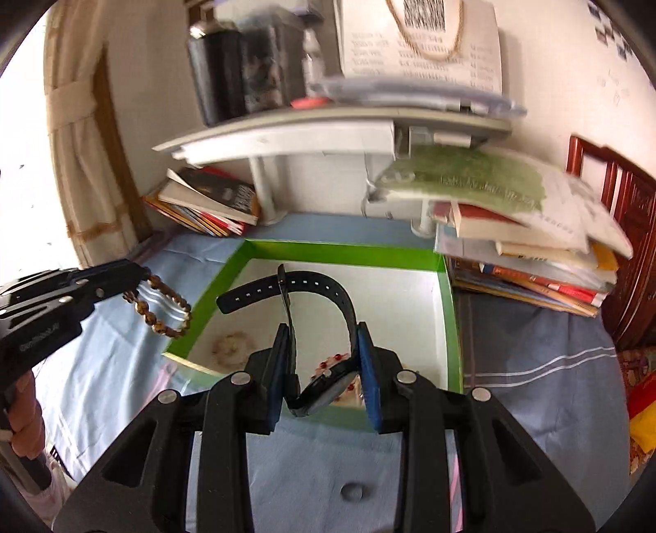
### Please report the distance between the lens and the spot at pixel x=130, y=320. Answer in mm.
340mm

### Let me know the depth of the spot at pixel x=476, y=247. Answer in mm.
267mm

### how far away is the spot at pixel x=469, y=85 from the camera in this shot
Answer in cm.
24.1cm

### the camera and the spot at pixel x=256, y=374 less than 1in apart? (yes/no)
no

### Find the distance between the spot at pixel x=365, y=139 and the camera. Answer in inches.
7.5in

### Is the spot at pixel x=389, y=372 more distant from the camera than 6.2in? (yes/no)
no

